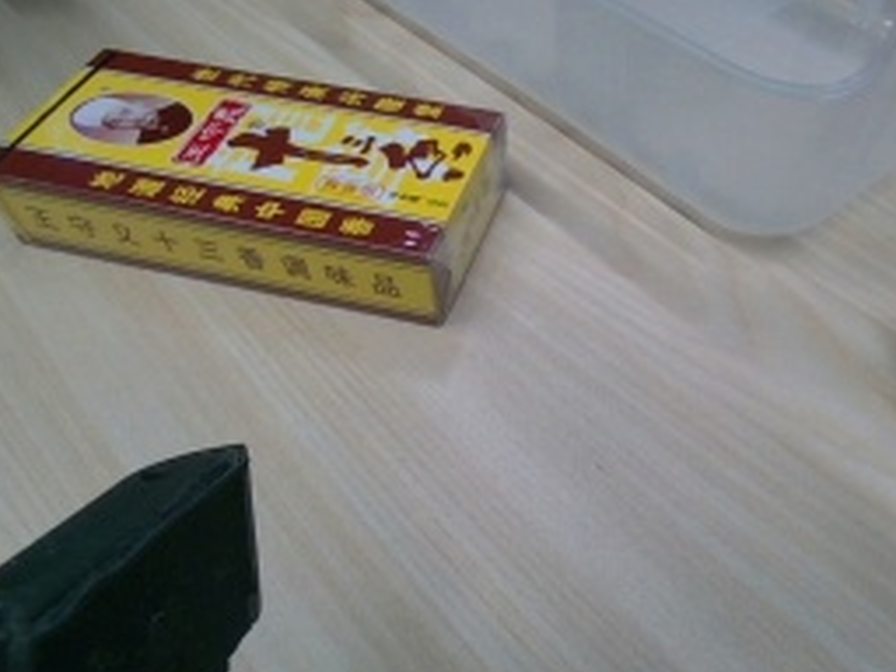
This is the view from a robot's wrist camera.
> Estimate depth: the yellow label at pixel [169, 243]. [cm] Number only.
18.7
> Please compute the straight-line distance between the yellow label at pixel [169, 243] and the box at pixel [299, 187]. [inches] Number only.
1.4
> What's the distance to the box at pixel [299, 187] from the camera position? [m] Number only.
0.182
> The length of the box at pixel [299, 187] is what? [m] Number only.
0.122
